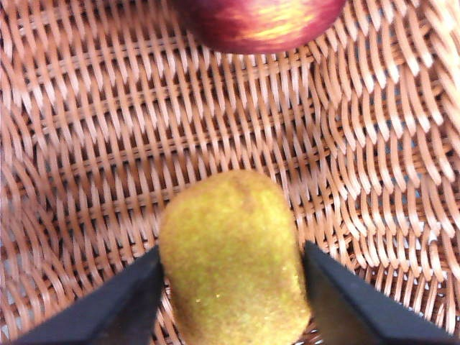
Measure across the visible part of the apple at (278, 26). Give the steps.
Physical span: about 5.1 cm
Opposite edges: (186, 26), (328, 26)
Span in pixels = 328 - 186 = 142 px
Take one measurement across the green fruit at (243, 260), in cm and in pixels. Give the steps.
Physical span: about 4.3 cm
Opposite edges: (166, 276), (298, 250)
Span in pixels = sqrt((298 - 166)^2 + (276 - 250)^2) = 135 px
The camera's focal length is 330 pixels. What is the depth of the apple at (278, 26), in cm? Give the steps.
Distance = focal length * physical span / span in pixels = 330 * 5.1 / 142 = 11.9 cm
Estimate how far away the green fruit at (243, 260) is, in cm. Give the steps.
Distance = focal length * physical span / span in pixels = 330 * 4.3 / 135 = 10.5 cm
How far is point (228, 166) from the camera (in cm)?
15.4
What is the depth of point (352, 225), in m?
0.160
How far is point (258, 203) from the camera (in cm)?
10.4
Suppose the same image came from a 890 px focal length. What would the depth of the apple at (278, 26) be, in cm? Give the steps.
Distance = focal length * physical span / span in pixels = 890 * 5.1 / 142 = 32.0 cm
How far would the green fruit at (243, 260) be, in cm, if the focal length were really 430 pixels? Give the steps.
Distance = focal length * physical span / span in pixels = 430 * 4.3 / 135 = 13.7 cm
